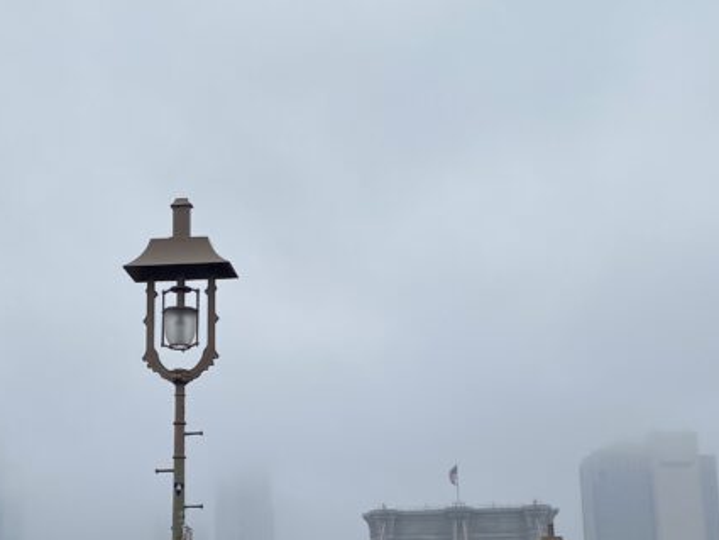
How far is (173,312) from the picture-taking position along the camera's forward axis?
10.1 m

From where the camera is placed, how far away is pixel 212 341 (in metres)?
10.1

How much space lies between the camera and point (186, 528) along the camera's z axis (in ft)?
32.5

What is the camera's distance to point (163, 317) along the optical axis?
10133 millimetres

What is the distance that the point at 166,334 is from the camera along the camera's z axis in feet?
33.1

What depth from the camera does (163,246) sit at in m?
10.6

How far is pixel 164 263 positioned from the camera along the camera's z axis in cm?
1031
